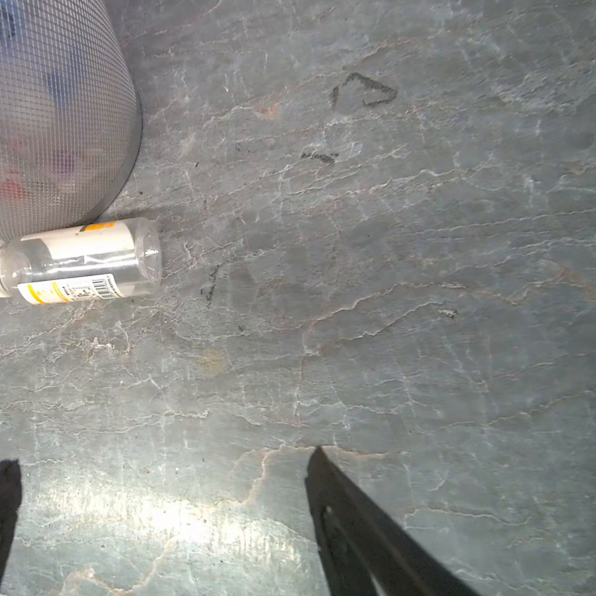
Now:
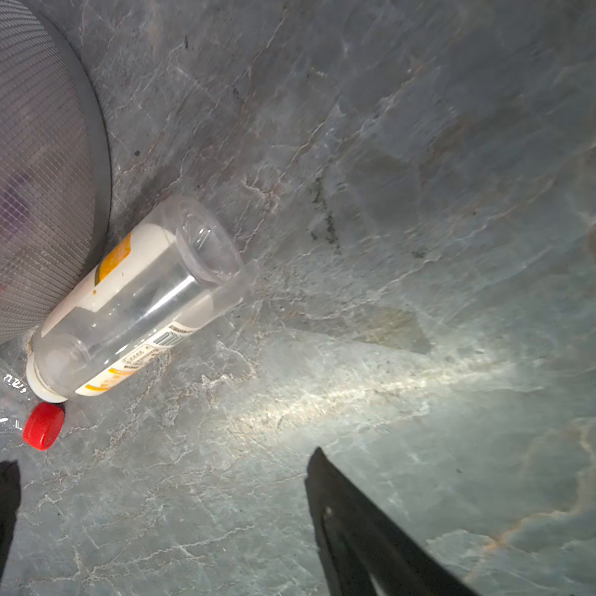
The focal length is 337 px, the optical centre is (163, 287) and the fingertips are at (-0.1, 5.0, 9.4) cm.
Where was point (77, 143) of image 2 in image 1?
[115, 162]
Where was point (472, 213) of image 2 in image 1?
[269, 321]
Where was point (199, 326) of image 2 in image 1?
[123, 294]
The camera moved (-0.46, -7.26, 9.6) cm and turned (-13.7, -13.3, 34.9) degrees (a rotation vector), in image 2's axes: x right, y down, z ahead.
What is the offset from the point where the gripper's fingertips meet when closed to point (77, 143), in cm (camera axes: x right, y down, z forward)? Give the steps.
Match in image 1: (115, 162)
Lens distortion: small, but non-square pixels can throw off triangulation
Depth by eye ≈ 18.5 cm
Right of the camera ≈ -4.7 cm
Down from the camera ≈ -7.4 cm
Offset = (right, down, depth) - fingertips = (-4.7, -7.4, 18.5) - (-0.1, 5.0, 9.4) = (-4.6, -12.4, 9.1) cm
If I closed now, would that point be between the fingertips? no
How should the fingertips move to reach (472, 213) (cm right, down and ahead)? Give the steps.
Match in image 1: (269, 321)
Lens distortion: small
Corrected for the turn = (269, 321) rotated by (13.7, 13.3, -34.9) degrees = (338, 142)
Disparity in x = 338 - 472 = -134 px
Pixels from centre = 338 - 163 = 175 px
Depth = (focal length · move right - pixels from centre · move ahead) / disparity = (337 · (-0.46) - 175 · 9.6) / (-134) = (-155.02 - 1680) / (-134) = -1835.02 / (-134) = 13.7 cm
Right of the camera ≈ 12.6 cm
Down from the camera ≈ -2.8 cm
Offset = (right, down, depth) - fingertips = (12.6, -2.8, 13.7) - (-0.1, 5.0, 9.4) = (12.7, -7.8, 4.3) cm
If I closed now, would that point be between the fingertips? no
